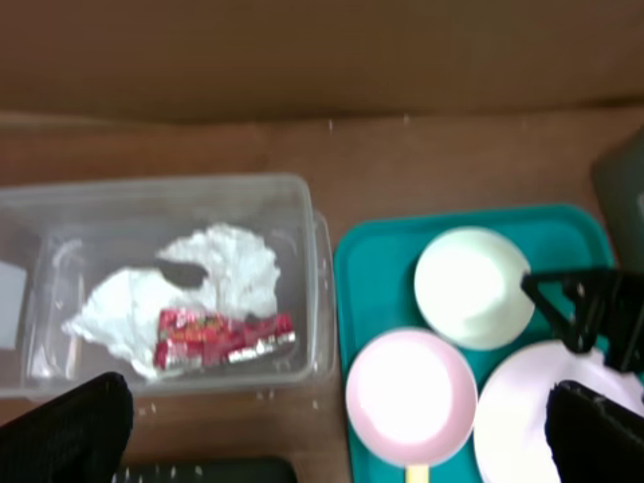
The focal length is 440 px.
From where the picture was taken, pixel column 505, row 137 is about 0.534 m away.
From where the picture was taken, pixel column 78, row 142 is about 0.555 m away.
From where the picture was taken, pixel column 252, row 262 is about 0.478 m away.
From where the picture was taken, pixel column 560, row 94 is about 0.519 m away.
